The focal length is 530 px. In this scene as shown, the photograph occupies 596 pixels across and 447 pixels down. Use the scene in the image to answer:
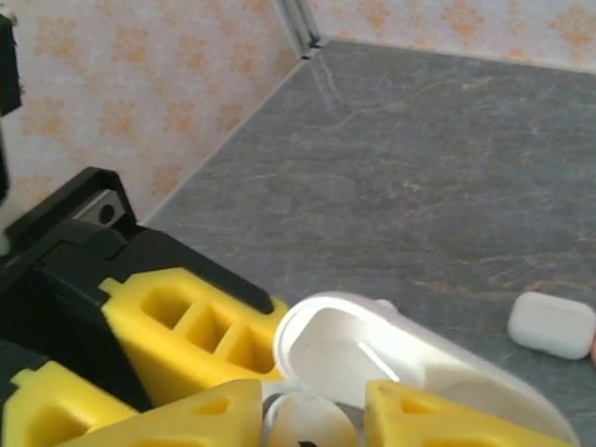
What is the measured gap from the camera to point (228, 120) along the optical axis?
2.724 feet

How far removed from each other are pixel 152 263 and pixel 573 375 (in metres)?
0.358

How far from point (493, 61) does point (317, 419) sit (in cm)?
64.0

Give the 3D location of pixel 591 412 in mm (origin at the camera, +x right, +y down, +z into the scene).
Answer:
(203, 131, 359)

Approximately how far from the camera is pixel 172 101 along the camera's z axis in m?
0.750

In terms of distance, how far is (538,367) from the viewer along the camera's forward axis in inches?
15.39

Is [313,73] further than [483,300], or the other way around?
[313,73]

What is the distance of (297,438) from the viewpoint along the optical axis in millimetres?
88

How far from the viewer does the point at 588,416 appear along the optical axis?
0.358 meters

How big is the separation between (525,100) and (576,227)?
18.6cm

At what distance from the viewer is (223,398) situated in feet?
0.272

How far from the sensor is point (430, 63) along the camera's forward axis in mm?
678

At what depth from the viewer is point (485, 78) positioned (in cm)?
61.8

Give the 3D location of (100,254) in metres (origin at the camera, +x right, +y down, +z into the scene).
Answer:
(-0.048, 0.007, 0.128)

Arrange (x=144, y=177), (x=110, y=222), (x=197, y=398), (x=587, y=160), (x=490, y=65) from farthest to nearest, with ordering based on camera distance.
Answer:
(x=144, y=177) → (x=490, y=65) → (x=587, y=160) → (x=110, y=222) → (x=197, y=398)

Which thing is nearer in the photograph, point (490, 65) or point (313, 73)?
point (490, 65)

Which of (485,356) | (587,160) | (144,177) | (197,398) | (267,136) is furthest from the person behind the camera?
(144,177)

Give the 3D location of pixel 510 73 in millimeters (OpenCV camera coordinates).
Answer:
(253, -179, 609)

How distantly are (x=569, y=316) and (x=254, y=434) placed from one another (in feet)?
1.210

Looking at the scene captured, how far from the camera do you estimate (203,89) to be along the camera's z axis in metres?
0.780

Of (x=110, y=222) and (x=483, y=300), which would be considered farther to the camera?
(x=483, y=300)

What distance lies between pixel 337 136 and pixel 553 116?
0.247 metres
